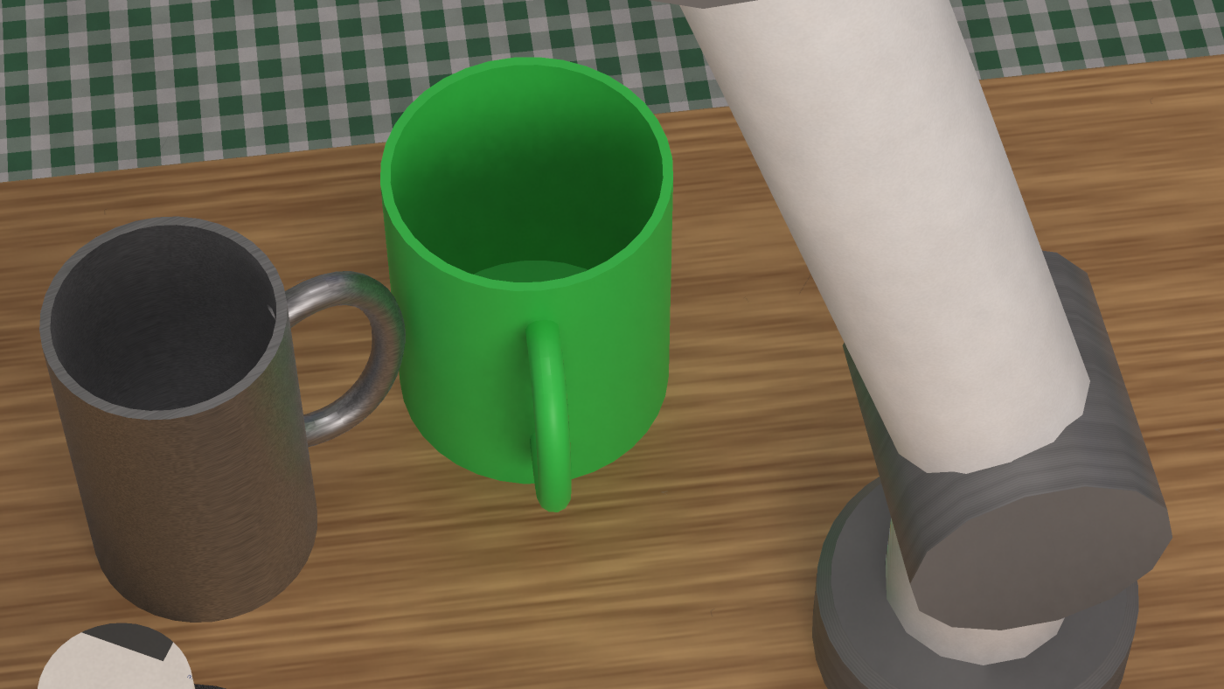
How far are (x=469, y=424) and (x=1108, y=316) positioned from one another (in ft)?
0.70

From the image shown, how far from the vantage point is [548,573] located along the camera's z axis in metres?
1.01

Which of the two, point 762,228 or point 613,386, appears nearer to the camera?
point 613,386

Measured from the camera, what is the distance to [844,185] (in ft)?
2.44

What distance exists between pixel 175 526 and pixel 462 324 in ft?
0.33

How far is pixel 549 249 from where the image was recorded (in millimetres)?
1062

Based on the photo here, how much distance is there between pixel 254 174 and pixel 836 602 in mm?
262

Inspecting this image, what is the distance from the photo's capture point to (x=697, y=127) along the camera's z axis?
110.3cm

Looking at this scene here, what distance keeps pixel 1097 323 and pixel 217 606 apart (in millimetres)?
280

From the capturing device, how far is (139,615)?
3.277 feet

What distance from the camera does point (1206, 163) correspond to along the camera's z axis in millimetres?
1094

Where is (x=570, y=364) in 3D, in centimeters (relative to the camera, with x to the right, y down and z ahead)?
(-1.2, 0.6, 97.3)

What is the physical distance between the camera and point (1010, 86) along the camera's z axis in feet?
3.65

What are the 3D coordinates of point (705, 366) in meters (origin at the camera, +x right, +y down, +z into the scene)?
(0.030, 0.007, 1.049)

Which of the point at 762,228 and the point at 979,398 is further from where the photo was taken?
the point at 762,228

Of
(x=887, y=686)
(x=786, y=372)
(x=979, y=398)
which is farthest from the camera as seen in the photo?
(x=786, y=372)

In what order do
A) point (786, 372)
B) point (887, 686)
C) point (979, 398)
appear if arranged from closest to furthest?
point (979, 398) → point (887, 686) → point (786, 372)

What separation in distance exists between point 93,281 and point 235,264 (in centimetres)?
4.1

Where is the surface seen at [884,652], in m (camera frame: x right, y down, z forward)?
(0.079, 0.089, 0.952)

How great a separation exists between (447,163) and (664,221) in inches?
3.36

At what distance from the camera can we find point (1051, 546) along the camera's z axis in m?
0.87

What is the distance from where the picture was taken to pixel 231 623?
99.7cm
